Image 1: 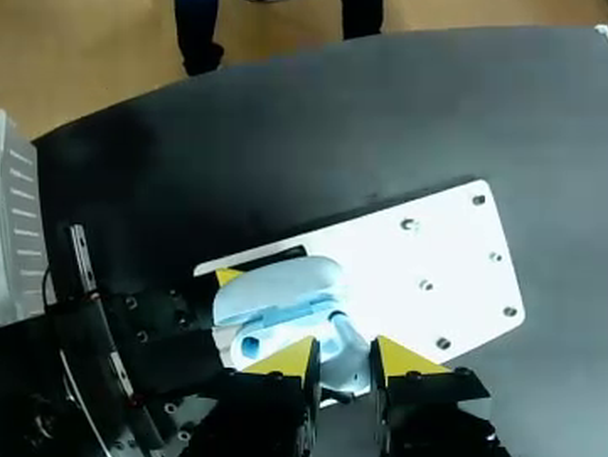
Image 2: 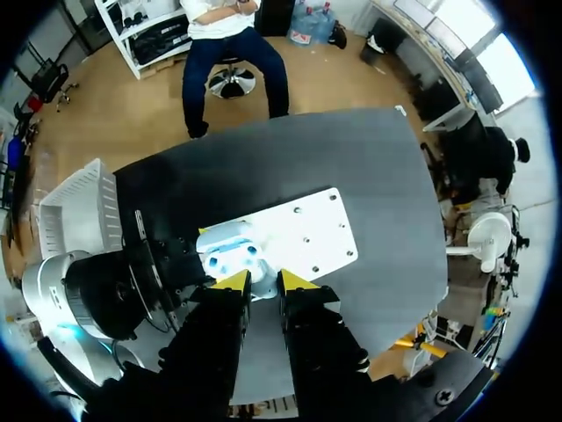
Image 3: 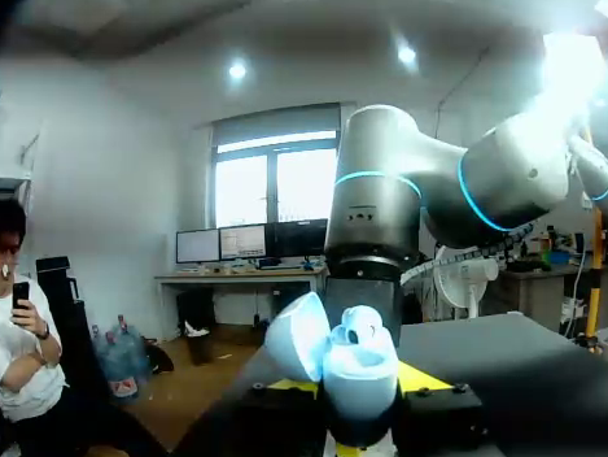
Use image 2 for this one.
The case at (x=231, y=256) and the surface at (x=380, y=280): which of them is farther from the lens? surface at (x=380, y=280)
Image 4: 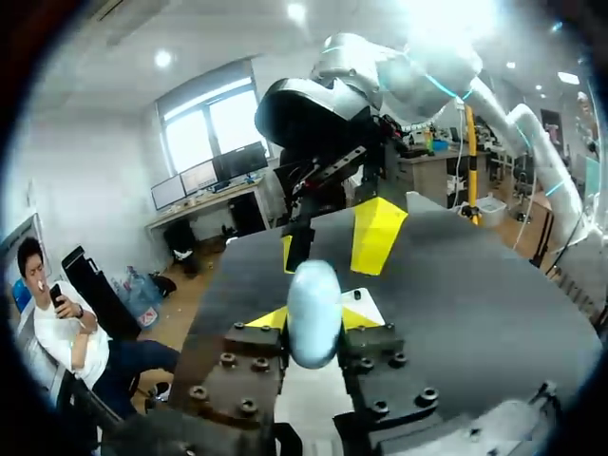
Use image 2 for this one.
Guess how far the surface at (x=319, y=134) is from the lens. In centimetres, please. 38.9
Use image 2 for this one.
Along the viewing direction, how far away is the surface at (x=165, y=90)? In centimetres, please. 117.5
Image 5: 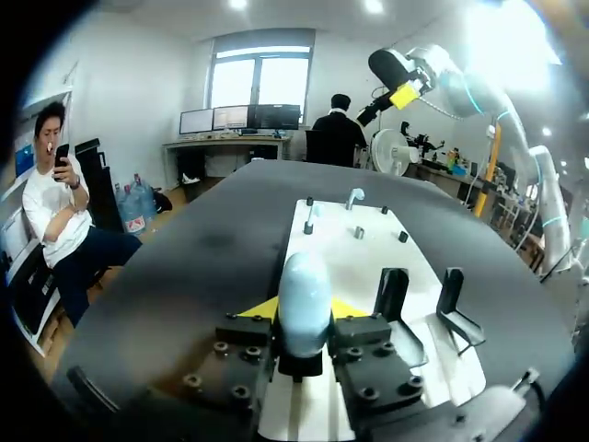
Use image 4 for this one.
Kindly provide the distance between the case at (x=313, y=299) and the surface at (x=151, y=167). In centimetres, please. 341.1
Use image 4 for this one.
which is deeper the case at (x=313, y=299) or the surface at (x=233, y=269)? surface at (x=233, y=269)
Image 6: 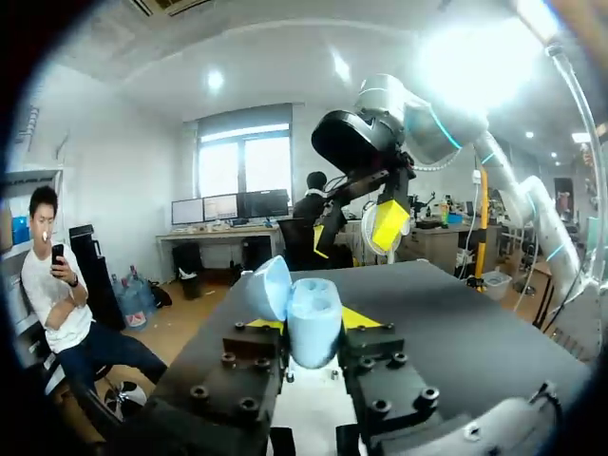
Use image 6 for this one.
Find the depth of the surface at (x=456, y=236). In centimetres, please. 137.4
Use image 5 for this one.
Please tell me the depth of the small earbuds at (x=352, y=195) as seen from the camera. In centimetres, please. 27.8
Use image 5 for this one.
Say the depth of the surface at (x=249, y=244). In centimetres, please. 20.8
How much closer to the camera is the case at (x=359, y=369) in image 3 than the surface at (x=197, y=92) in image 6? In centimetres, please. 181.2
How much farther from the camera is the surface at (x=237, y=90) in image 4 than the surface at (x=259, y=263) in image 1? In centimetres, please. 189.9
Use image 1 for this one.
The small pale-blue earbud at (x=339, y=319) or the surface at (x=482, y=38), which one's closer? small pale-blue earbud at (x=339, y=319)
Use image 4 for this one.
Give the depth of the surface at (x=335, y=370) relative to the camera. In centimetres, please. 19.3
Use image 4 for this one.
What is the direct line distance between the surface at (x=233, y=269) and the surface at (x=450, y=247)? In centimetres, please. 50.9
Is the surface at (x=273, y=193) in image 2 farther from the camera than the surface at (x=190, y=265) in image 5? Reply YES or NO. YES
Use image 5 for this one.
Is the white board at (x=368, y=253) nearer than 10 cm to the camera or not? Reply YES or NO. NO
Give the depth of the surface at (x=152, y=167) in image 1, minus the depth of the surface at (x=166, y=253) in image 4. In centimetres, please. -198.0
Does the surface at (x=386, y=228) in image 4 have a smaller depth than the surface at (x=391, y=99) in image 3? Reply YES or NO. YES
